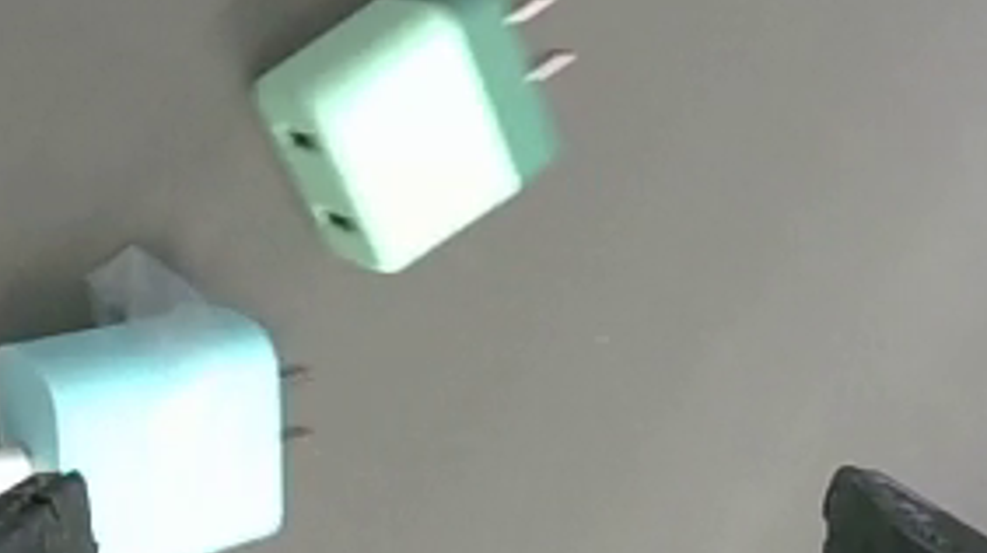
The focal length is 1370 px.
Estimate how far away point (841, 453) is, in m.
0.395
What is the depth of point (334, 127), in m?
0.243
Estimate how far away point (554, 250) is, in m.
0.312
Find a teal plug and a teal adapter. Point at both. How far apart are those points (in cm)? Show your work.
Teal plug: at (407, 120), depth ≈ 24.8 cm
Teal adapter: at (152, 400), depth ≈ 22.9 cm
Offset across the image ≈ 6.5 cm
Depth offset = 24.8 - 22.9 = 1.9 cm
Straight-line distance = √(offset across the image² + depth offset²) = √(6.5² + 1.9²) = 6.8 cm
